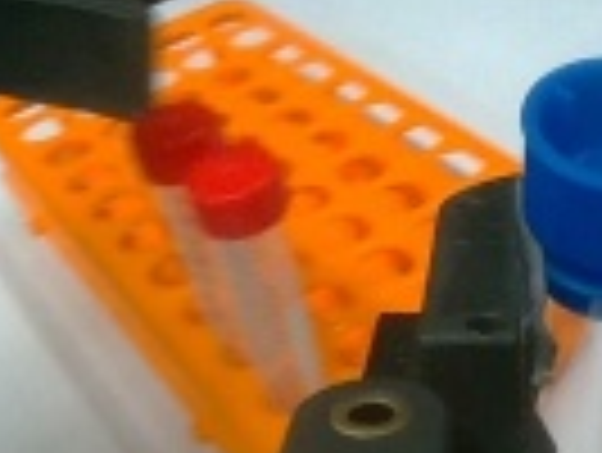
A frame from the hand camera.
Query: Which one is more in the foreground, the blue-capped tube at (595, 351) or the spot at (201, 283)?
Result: blue-capped tube at (595, 351)
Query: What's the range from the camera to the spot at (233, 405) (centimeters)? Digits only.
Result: 25.8
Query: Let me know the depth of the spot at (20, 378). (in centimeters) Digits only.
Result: 35.9
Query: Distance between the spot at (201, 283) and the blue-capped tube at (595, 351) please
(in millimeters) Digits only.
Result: 178
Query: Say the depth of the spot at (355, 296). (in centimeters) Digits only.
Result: 28.4
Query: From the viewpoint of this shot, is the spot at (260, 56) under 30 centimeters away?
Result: No.
